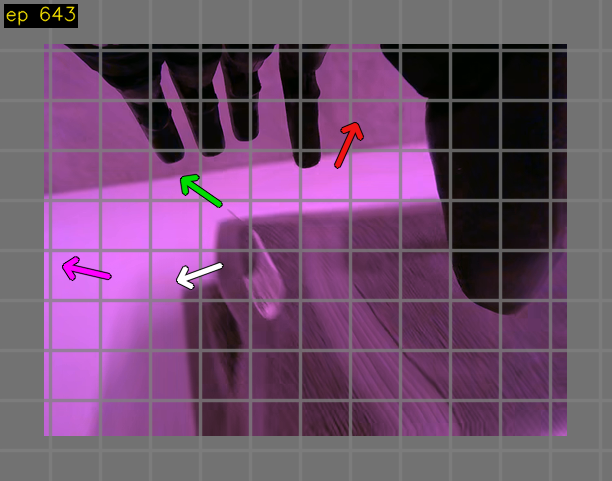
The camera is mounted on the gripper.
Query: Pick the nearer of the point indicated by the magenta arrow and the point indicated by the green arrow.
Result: point indicated by the magenta arrow
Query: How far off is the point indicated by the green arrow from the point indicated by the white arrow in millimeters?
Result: 301
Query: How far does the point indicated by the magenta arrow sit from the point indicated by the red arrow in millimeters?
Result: 557
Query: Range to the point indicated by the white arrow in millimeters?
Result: 313
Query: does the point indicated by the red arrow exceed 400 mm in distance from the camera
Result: Yep
